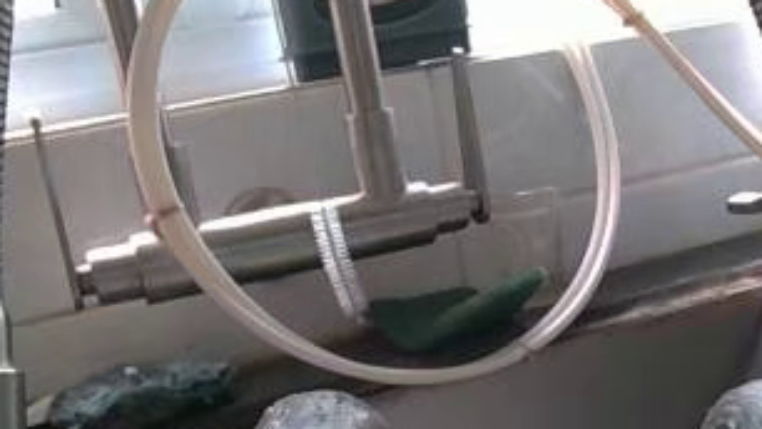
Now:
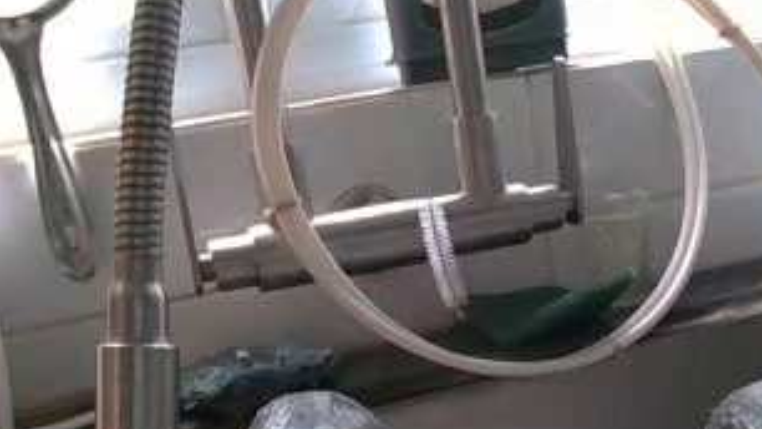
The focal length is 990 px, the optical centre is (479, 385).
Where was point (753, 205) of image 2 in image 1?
[667, 199]
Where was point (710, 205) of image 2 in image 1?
[623, 200]
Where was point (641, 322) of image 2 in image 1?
[554, 323]
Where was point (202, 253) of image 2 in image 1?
[81, 264]
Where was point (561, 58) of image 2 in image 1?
[461, 51]
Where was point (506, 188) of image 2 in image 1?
[407, 187]
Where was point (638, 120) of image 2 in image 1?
[548, 114]
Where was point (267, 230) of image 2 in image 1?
[151, 238]
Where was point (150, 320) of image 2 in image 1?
out of view
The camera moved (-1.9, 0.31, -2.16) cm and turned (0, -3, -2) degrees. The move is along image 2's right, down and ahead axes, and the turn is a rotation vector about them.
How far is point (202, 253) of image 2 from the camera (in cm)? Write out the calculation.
Match in image 1: (81, 264)
Lens distortion: small
Corrected for the turn = (81, 264) rotated by (0, 3, 2) degrees = (144, 254)
Shift in x = 144 − 202 = -58 px
Pixels from centre = 144 − 479 = -335 px
Depth = (focal length × move right − pixels from centre × move ahead) / shift = (990 × (-1.9) − (-335) × (-2.16)) / (-58) = (-1881 − 723.6) / (-58) = -2604.6 / (-58) = 44.9 cm
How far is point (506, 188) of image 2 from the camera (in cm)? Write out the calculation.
Match in image 1: (407, 187)
Lens distortion: small
Corrected for the turn = (407, 187) rotated by (0, 3, 2) degrees = (466, 186)
Shift in x = 466 − 506 = -40 px
Pixels from centre = 466 − 479 = -13 px
Depth = (focal length × move right − pixels from centre × move ahead) / shift = (990 × (-1.9) − (-13) × (-2.16)) / (-40) = (-1881 − 28.08) / (-40) = -1909.08 / (-40) = 47.7 cm
